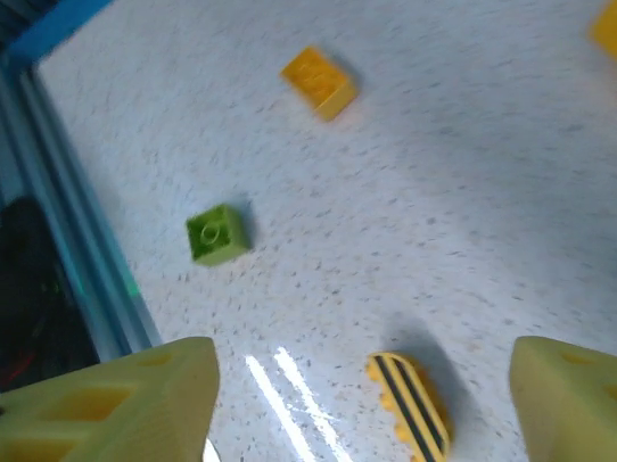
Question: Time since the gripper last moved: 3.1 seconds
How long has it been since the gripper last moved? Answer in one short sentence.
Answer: It has been 3.1 seconds since the gripper last moved.

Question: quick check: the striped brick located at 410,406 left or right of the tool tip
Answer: Right.

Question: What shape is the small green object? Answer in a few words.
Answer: Roughly a cube

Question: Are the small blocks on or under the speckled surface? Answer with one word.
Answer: On

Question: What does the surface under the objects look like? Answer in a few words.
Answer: Pale and speckled

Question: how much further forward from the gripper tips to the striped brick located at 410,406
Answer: Approximately 81 millimeters.

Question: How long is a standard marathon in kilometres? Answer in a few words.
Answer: About 42.2 kilometres

